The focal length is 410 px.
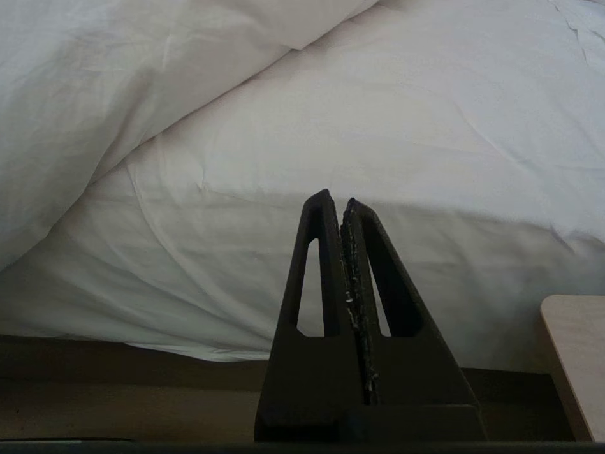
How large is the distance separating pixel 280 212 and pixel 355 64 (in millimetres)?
218

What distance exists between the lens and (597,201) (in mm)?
330

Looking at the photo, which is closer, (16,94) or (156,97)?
(16,94)

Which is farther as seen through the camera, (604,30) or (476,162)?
(604,30)

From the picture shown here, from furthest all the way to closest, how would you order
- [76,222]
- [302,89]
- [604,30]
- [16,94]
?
1. [604,30]
2. [302,89]
3. [76,222]
4. [16,94]

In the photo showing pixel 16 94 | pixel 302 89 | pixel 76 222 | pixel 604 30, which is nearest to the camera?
pixel 16 94

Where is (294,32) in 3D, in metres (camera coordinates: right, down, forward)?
(-0.009, -0.241, 0.510)

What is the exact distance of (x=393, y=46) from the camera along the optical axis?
1.621 feet

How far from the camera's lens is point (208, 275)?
39.1 centimetres

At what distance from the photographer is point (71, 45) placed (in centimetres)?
34.4

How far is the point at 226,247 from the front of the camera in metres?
0.37

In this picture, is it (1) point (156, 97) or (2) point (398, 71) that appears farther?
(2) point (398, 71)

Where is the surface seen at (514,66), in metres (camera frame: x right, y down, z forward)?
(0.232, -0.176, 0.441)

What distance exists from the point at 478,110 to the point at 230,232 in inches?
10.08

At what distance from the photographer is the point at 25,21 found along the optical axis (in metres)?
0.36

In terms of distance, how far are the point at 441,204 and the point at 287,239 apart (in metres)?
0.13

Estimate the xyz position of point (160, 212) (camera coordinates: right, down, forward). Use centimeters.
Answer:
(-12.5, -1.3, 36.5)

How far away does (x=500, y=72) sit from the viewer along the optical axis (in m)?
0.43

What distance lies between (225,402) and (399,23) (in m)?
0.67

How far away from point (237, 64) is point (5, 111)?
0.738ft

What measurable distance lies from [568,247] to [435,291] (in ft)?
0.38

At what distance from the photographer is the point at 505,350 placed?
417 mm

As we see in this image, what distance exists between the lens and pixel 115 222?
0.38m
